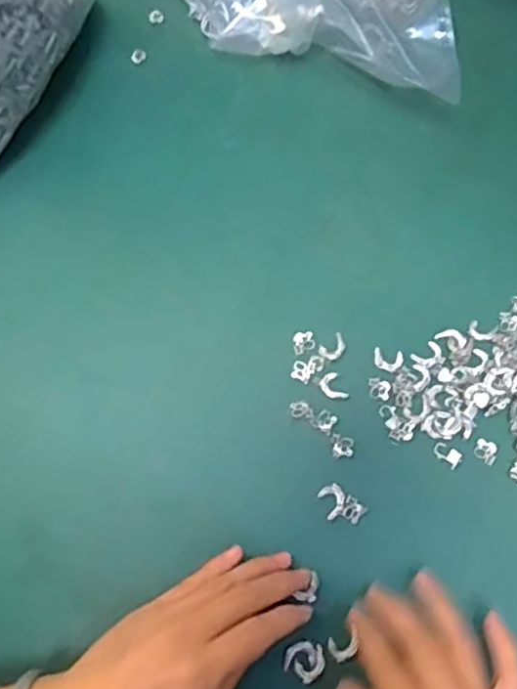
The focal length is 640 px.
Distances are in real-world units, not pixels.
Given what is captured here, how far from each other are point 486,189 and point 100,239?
268 mm

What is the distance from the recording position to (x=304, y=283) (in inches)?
16.82

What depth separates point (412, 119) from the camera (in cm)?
46.8

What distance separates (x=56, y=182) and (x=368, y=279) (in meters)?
0.222

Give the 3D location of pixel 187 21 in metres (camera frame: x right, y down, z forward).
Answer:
(-0.052, -0.239, 0.492)

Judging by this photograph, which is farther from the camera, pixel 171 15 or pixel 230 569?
pixel 171 15

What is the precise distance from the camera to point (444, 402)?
39.6 centimetres

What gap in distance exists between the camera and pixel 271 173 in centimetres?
45.9

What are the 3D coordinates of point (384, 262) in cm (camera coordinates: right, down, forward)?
(8.5, -5.5, 43.1)

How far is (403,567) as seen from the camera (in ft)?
1.203

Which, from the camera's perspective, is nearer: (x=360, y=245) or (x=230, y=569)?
(x=230, y=569)

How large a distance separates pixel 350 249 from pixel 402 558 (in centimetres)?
20.2

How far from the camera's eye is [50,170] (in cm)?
45.3

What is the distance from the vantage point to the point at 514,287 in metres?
0.422

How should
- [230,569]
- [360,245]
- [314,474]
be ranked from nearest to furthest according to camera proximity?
[230,569], [314,474], [360,245]

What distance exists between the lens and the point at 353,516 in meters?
0.376

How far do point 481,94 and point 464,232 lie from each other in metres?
0.111

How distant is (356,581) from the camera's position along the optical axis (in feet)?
1.193

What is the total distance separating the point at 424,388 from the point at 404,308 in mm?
55

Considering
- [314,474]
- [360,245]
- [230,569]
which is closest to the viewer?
[230,569]

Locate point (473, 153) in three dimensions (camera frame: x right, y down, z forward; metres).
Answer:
(0.154, -0.135, 0.457)

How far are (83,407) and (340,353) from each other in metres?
0.164

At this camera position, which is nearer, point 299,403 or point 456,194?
point 299,403
